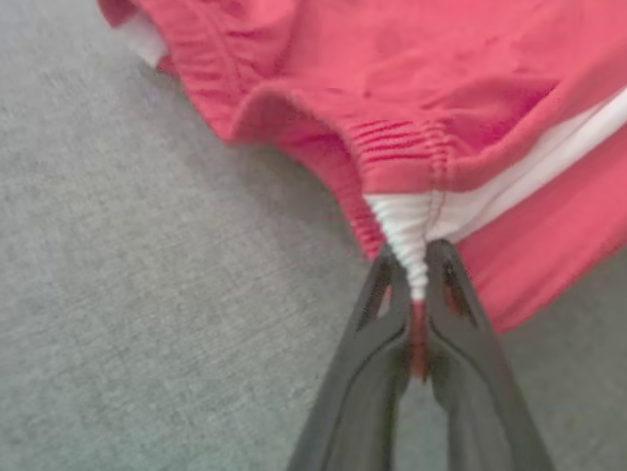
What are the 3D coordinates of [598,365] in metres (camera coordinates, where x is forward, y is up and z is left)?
(0.131, -0.038, -0.082)

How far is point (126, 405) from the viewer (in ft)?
0.38

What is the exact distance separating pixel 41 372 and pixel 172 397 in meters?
0.03

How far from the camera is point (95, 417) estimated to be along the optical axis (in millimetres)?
115

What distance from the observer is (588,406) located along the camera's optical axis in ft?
0.41

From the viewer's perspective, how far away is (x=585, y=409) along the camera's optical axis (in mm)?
123

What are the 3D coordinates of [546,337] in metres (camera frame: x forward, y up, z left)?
(0.136, -0.030, -0.068)

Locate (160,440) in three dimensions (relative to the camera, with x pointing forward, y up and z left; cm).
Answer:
(11.2, -4.3, 3.1)

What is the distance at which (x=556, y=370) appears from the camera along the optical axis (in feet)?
0.42

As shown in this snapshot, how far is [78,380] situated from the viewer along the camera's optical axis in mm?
120

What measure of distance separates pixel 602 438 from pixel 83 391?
126 mm

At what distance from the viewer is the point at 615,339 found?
5.37 inches

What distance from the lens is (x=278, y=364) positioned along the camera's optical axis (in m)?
0.12

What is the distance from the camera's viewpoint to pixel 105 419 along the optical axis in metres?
0.11
